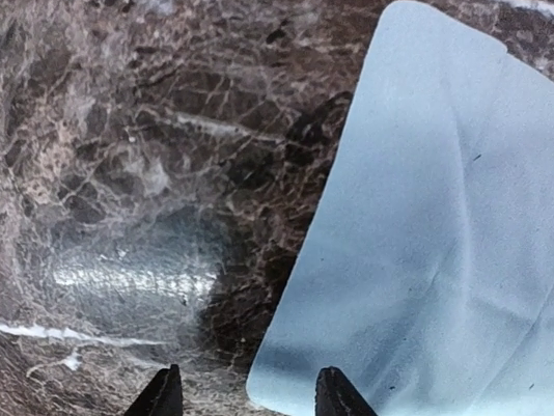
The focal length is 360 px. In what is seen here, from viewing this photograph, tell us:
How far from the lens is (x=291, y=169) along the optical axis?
0.308ft

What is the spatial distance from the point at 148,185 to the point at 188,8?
0.171ft

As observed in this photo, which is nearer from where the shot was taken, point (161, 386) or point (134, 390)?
point (161, 386)

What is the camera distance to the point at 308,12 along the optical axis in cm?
8.4

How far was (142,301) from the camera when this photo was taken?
10.7cm

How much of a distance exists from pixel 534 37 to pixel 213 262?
118 mm

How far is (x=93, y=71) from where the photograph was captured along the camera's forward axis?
0.09m

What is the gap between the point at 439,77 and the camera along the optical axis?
0.08 metres

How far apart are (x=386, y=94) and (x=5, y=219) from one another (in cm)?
13.7

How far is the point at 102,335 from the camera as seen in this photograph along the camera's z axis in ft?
0.37

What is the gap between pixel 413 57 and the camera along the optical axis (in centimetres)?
8.4

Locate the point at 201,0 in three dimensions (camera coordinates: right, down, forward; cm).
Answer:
(-2.0, -5.8, 8.6)

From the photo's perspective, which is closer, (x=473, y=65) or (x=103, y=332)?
(x=473, y=65)

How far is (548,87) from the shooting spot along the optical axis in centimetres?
8.1

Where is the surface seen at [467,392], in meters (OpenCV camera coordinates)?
(0.069, 0.065, 0.103)

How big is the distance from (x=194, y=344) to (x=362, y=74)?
9.6cm

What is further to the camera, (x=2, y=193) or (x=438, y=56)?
(x=2, y=193)

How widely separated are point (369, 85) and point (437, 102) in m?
0.02

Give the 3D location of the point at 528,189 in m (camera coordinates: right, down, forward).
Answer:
(0.075, -0.005, 0.087)

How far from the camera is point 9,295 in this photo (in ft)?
0.38
